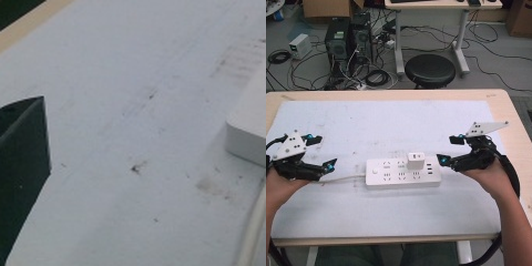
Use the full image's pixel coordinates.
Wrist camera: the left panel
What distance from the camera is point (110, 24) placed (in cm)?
39.5

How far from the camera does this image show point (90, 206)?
0.238m

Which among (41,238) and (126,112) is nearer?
(41,238)

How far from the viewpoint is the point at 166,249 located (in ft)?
0.685

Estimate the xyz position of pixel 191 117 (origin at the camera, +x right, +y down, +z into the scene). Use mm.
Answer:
(47, -13, 274)

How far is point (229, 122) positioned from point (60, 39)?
247 millimetres

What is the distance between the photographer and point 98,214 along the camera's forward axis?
234 millimetres

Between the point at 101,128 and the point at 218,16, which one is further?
the point at 218,16

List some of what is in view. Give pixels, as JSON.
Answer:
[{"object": "cord", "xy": [254, 239]}]

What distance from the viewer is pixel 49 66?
36.1cm

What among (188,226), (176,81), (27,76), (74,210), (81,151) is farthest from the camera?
(27,76)

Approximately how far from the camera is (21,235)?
23.5cm

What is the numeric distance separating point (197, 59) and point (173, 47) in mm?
31

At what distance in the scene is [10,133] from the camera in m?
0.080

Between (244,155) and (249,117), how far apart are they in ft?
0.090

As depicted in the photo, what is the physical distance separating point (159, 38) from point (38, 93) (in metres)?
0.136

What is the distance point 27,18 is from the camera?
46.6 cm

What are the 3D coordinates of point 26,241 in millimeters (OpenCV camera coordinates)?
(-70, 71, 231)
